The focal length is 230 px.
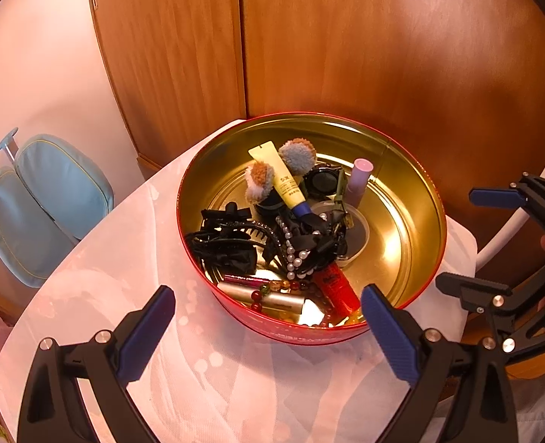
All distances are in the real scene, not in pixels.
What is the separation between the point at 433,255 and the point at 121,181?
49.04 inches

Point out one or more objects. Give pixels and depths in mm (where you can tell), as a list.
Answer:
- pearl strand [297,262]
- yellow tube [283,180]: 228 mm
- round red tin [417,187]: 235 mm
- white cloth [250,392]: 169 mm

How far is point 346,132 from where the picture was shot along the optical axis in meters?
0.288

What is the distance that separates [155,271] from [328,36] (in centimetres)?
39.4

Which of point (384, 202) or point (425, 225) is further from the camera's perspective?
point (384, 202)

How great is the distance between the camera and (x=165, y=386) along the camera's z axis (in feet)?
0.544

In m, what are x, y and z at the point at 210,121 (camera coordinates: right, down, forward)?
(-0.149, -0.241, 0.510)

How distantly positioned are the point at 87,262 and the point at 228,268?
21.1cm

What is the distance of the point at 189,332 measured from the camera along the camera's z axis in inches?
7.96

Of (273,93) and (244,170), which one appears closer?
(244,170)

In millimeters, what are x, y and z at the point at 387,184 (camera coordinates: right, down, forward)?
(161, -52, 293)

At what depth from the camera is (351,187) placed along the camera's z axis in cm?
25.1

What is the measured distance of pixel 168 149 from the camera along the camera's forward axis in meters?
0.749

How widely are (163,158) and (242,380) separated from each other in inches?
34.52

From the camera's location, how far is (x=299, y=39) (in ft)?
0.920

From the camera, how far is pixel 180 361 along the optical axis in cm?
18.3

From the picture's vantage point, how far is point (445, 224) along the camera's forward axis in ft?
0.576

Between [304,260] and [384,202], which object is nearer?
[304,260]
